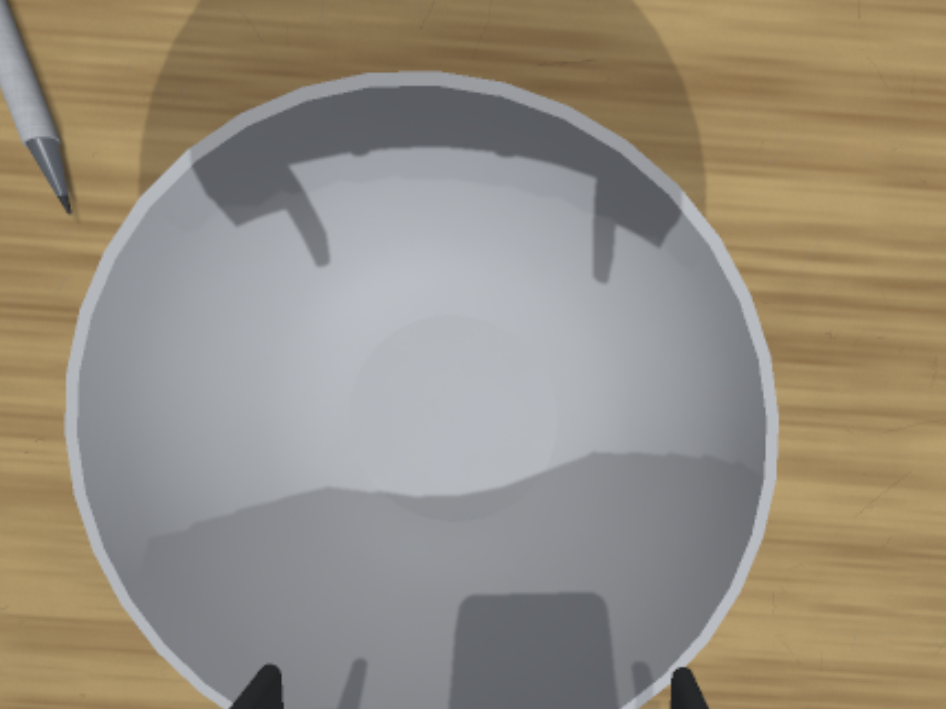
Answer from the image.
| the bowl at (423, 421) left or right of hand | left |
| the pen left or right of hand | left |
| the point at (427, 75) left or right of hand | left |
